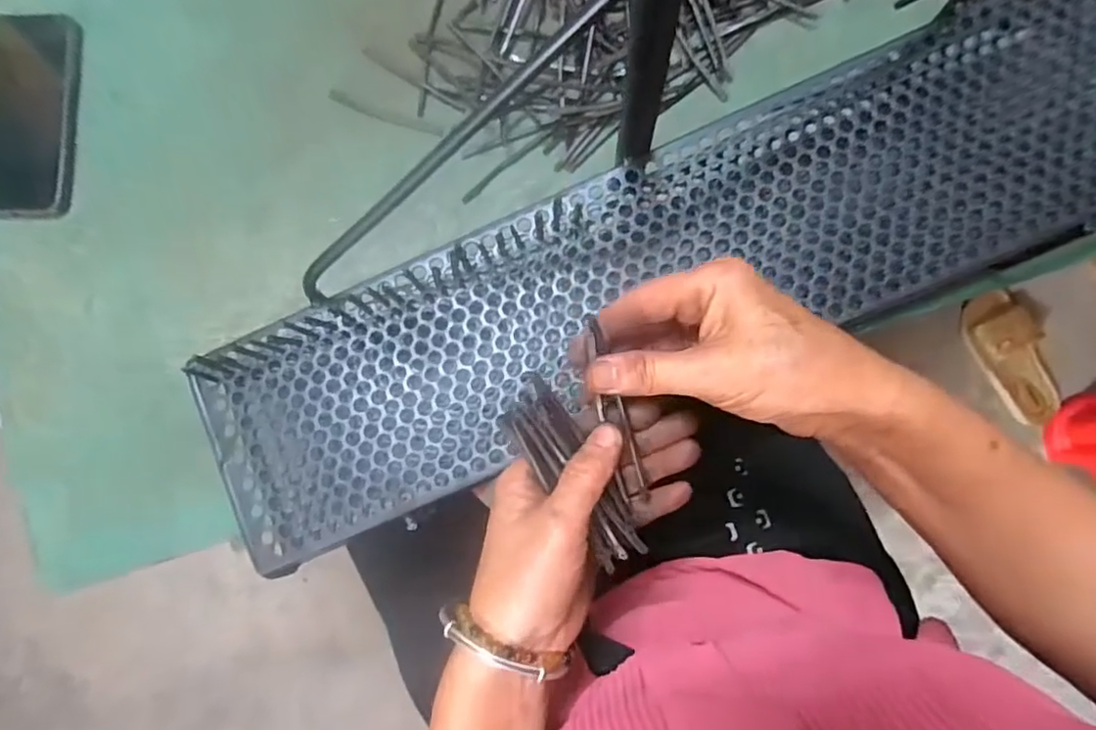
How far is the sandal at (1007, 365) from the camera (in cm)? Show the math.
Edge pixels: (1005, 289), (1037, 429)
True span ≈ 23.3 cm
Apparent span = √((1037 - 1005)² + (429 - 289)²) = 144 px
Focal length ≈ 600 px
Depth = focal length × true span / apparent span = 600 × 23.3 / 144 = 97.1 cm
